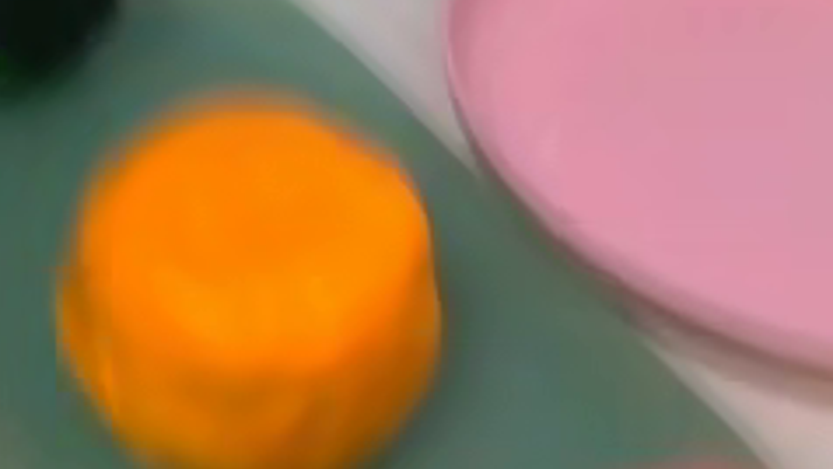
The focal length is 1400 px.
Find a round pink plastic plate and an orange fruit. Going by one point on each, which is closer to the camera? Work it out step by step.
Round pink plastic plate: pixel (729, 78), depth ≈ 37.7 cm
Orange fruit: pixel (246, 306), depth ≈ 22.8 cm
Compare the depths: 22.8 < 37.7
Answer: orange fruit
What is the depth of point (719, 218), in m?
0.333
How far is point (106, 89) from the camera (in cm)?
34.6
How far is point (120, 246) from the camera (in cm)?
23.5
